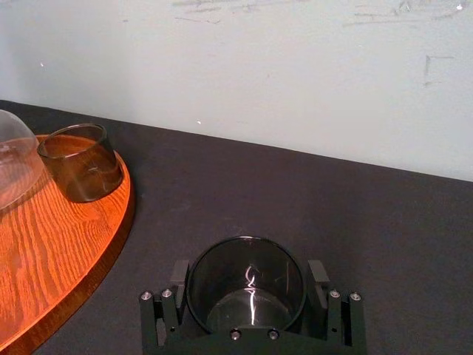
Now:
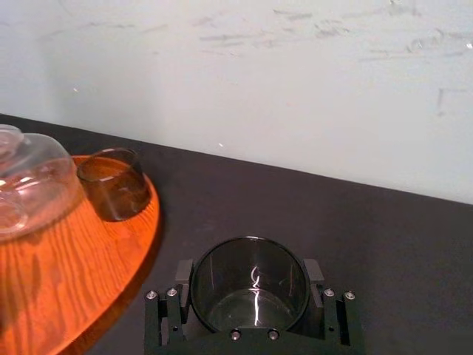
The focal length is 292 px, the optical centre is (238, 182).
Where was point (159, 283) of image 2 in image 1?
[129, 266]
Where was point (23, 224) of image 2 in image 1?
out of view
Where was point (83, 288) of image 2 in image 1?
[46, 273]
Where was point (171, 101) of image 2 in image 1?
[145, 75]
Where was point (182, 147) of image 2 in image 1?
[159, 126]
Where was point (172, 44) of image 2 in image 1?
[143, 10]
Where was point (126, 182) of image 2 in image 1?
[95, 161]
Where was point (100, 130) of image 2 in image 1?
[72, 109]
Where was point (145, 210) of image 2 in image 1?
[116, 190]
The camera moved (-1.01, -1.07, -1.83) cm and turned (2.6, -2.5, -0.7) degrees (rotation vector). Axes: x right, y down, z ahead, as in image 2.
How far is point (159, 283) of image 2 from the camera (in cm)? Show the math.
Match in image 1: (129, 266)
Lens distortion: small
With the camera's turn undone = (129, 266) rotated by (-2.6, 2.5, 0.7) degrees = (141, 278)
Parallax in x = 141 - 159 = -18 px
Pixels from centre = 141 - 238 = -97 px
Depth = (focal length * move right - pixels from centre * move ahead) / parallax = (292 * (-1.01) - (-97) * (-1.83)) / (-18) = (-294.92 - 177.51) / (-18) = -472.43 / (-18) = 26.2 cm
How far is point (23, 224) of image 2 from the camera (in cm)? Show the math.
Match in image 1: out of view, so can't triangulate
Depth by eye ~ 29.7 cm
